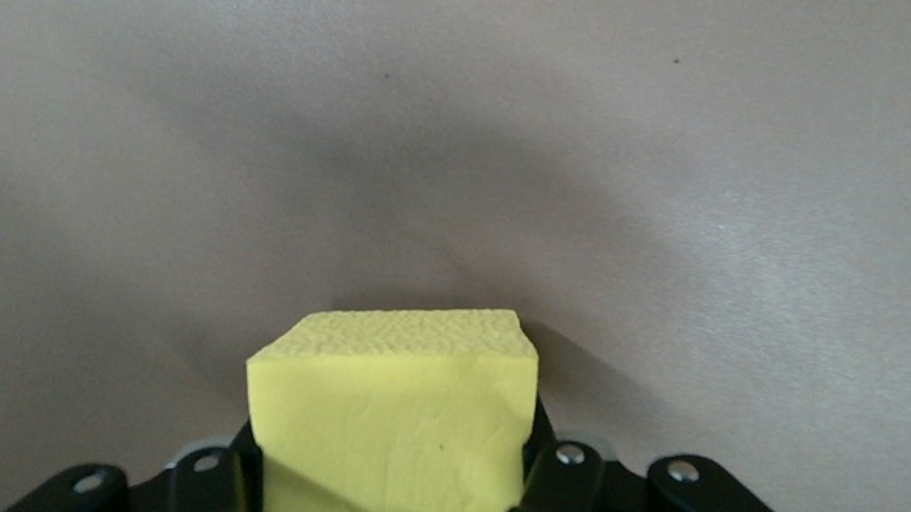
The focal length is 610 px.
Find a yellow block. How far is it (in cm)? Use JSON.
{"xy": [390, 416], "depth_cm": 12.2}
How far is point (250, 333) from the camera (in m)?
0.204
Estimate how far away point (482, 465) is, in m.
0.122
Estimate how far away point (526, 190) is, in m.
0.188
